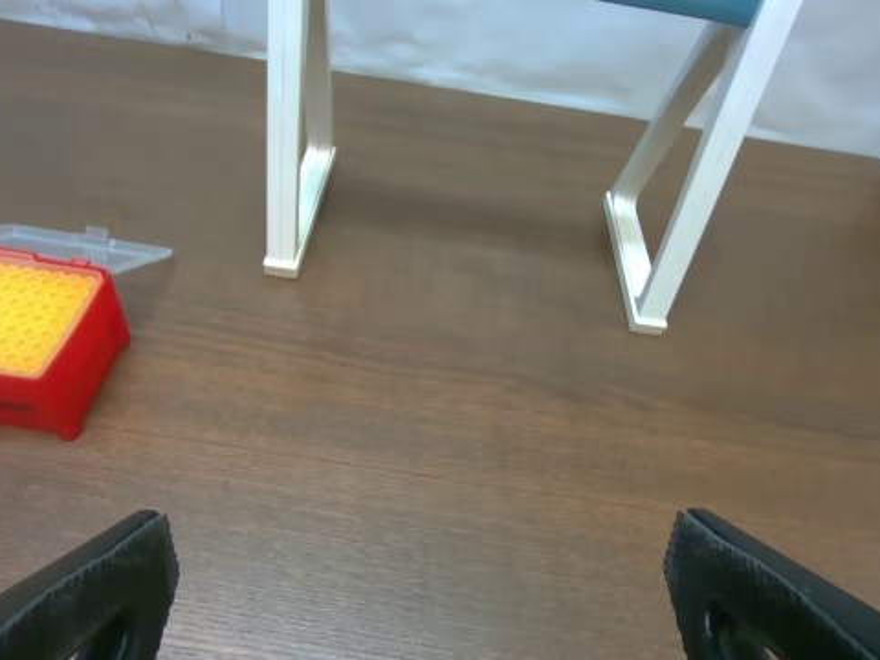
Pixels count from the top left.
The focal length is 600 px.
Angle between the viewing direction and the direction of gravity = 43°
